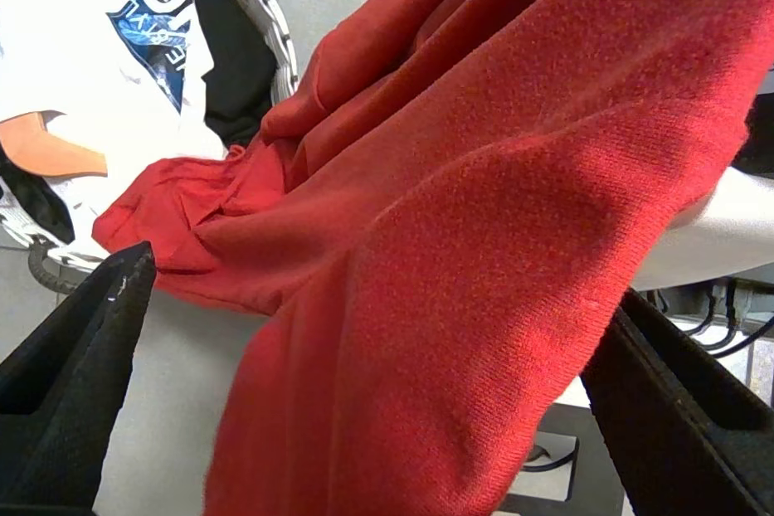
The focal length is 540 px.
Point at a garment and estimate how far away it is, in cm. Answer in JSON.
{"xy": [238, 80], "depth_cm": 59.1}
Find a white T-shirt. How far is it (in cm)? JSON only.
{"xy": [102, 61], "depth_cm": 54.7}
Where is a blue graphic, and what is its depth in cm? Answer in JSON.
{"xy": [158, 43], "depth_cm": 54.4}
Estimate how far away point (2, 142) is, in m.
0.545
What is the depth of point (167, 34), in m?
0.543
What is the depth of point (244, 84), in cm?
59.3
